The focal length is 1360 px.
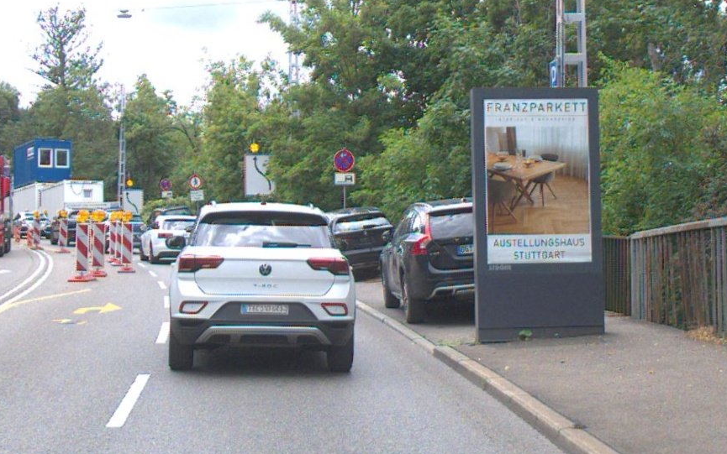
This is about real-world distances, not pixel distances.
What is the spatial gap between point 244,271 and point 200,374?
3.71 ft

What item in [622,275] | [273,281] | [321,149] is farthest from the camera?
[321,149]

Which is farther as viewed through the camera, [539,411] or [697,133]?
[697,133]

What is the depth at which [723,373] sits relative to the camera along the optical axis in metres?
11.0

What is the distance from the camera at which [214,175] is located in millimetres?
66417

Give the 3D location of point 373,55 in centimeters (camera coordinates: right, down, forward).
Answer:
(35, -553, 4598)

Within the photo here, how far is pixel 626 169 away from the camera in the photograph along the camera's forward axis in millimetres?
22416

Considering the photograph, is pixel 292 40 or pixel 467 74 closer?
pixel 467 74

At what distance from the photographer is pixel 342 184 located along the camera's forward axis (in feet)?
145

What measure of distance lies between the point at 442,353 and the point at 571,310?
1.46m

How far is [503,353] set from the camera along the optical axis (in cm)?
1337

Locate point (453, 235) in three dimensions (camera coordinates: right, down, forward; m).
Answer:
(1.15, 0.10, 17.47)

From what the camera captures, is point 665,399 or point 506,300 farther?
point 506,300

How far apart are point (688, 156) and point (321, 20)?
83.6ft

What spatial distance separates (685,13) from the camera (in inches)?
1381

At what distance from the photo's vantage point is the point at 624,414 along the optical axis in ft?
30.8

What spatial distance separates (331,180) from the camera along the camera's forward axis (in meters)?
43.3

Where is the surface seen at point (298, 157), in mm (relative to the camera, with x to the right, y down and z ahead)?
(-2267, -2338, 47466)

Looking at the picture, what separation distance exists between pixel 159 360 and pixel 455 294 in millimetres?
5850

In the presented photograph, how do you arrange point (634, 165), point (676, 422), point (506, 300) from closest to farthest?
point (676, 422) → point (506, 300) → point (634, 165)

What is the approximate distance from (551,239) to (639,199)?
1018cm

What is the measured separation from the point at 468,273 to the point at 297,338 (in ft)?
18.7

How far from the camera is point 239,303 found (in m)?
12.0
